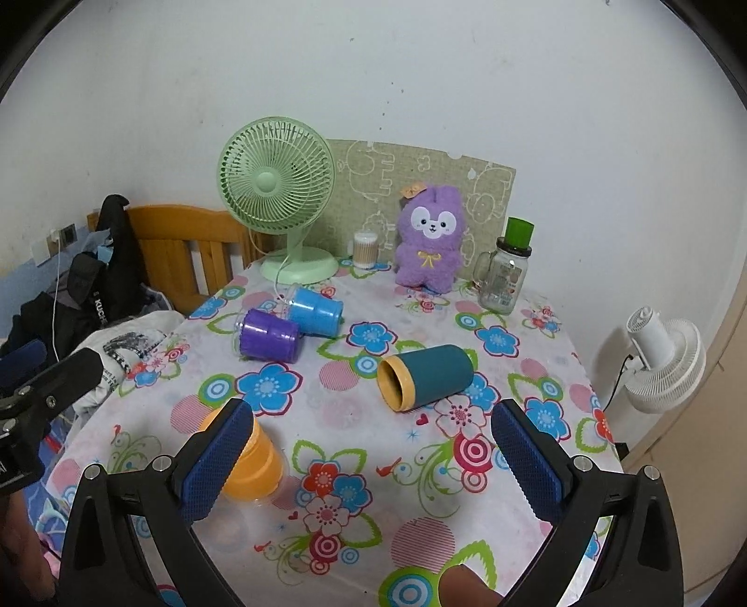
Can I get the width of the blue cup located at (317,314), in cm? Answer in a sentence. The blue cup located at (317,314) measures 8.2 centimeters across.
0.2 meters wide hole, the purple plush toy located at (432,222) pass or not Yes.
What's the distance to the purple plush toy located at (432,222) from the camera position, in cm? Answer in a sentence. The estimated depth of the purple plush toy located at (432,222) from the camera is 53.0 centimeters.
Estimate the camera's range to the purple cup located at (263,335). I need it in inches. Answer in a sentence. The distance between the lens and the purple cup located at (263,335) is 13.4 inches.
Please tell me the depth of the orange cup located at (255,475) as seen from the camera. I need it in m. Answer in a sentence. The range from the camera to the orange cup located at (255,475) is 0.202 meters.
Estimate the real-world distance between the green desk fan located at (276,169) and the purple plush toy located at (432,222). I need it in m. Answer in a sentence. As the crow flies, the green desk fan located at (276,169) to the purple plush toy located at (432,222) is 0.305 meters.
